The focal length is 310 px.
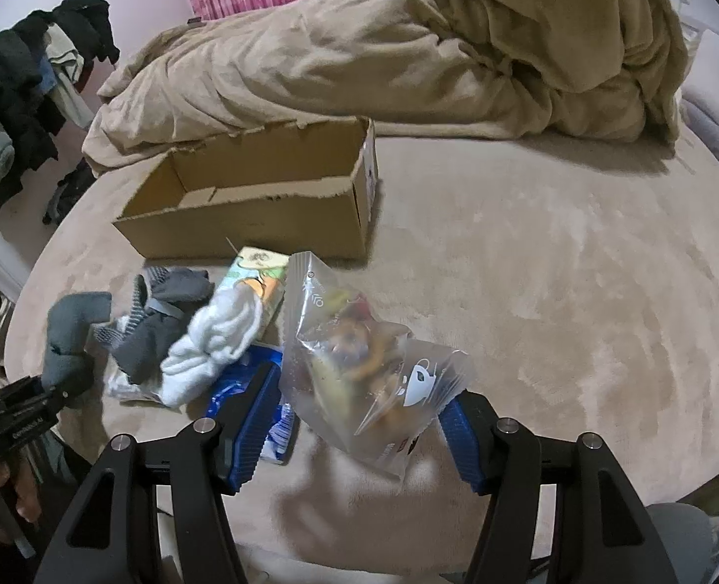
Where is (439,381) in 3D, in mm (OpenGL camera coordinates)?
(25, -28, -90)

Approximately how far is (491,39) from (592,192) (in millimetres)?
234

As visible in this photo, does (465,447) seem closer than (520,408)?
Yes

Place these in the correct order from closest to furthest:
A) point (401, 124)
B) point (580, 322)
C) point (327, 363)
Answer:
point (327, 363), point (580, 322), point (401, 124)

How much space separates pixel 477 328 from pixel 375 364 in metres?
0.128

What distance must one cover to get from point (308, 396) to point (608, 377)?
21.0cm

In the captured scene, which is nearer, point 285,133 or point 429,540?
point 429,540

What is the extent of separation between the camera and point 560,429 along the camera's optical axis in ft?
0.501

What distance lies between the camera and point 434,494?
0.490 feet

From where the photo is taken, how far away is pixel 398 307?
0.216 metres

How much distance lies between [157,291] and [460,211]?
0.266 meters

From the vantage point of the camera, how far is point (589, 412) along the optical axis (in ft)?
0.503

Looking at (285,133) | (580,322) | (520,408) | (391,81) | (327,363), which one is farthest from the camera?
(391,81)

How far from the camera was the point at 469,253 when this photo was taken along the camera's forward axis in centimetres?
23.6

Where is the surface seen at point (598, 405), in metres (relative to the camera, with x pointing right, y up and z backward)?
(0.167, -0.080, -0.154)

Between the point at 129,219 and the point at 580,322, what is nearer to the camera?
the point at 580,322

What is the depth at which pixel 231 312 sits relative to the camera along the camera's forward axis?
156 mm

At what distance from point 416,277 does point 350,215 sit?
0.070 metres

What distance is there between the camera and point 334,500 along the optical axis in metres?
0.154

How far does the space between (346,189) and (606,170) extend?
1.245 ft

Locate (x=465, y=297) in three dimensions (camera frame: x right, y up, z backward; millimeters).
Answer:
(77, -4, -213)

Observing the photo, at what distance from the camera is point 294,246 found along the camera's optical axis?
0.757 ft

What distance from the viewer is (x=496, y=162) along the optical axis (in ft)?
1.023
